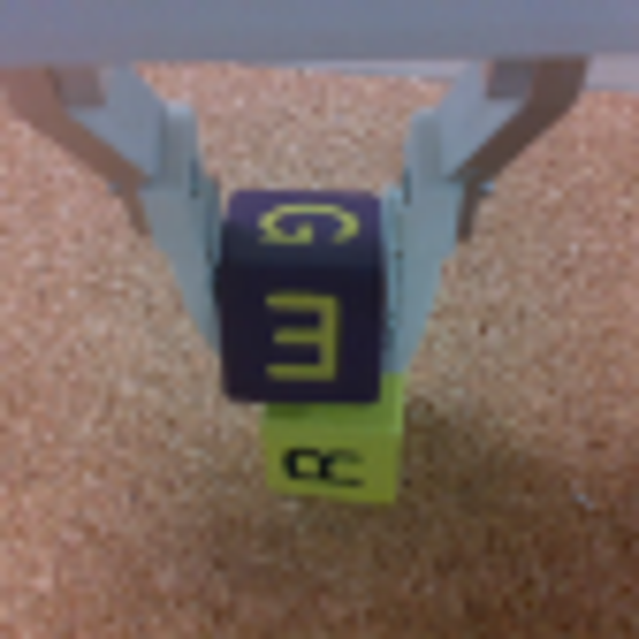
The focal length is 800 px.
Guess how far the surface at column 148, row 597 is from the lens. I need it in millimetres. 193 millimetres.
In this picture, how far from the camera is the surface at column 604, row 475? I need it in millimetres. 214 millimetres.
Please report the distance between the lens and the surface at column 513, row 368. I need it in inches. 9.4 inches.
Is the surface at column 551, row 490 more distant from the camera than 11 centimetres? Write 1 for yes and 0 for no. 1
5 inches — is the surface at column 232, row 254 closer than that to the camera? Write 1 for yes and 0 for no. 0
